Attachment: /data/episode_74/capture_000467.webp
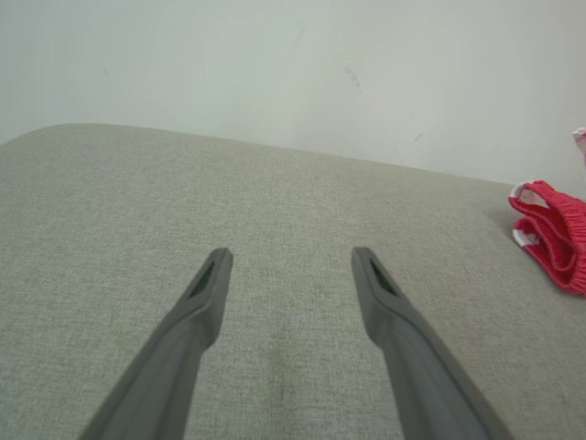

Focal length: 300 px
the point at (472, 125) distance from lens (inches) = 23.6
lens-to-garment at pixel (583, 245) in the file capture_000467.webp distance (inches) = 9.0
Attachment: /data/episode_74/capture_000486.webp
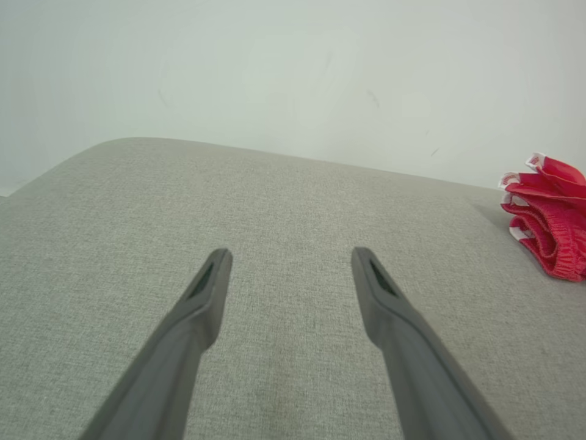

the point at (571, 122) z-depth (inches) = 24.5
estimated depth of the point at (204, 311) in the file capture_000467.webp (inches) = 3.1
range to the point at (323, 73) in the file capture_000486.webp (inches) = 23.1
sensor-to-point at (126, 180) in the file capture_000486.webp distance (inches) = 13.2
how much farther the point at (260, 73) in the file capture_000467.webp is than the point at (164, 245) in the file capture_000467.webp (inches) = 12.5
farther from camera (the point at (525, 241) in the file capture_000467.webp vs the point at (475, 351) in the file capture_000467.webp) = point at (525, 241) in the file capture_000467.webp
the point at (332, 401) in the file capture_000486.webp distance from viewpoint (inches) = 6.7
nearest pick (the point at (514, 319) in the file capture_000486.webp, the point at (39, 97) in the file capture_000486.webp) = point at (514, 319) in the file capture_000486.webp
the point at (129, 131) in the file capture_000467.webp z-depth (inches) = 15.0
